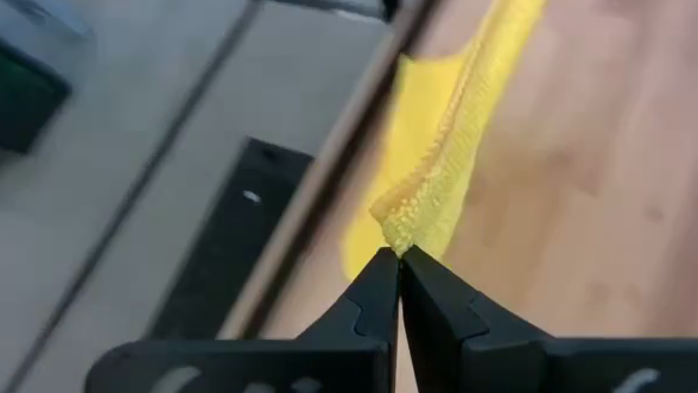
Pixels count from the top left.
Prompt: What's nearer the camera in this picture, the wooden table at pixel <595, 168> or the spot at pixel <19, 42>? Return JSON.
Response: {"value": "wooden table at pixel <595, 168>"}

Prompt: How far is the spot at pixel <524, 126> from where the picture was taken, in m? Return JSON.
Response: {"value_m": 0.41}

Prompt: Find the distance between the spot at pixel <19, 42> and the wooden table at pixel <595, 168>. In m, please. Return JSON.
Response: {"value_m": 3.18}

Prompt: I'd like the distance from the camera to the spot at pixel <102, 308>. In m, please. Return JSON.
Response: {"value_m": 1.63}

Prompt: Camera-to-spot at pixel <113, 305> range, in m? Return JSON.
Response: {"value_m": 1.61}

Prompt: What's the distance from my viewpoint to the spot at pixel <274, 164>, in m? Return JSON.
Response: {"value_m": 0.84}

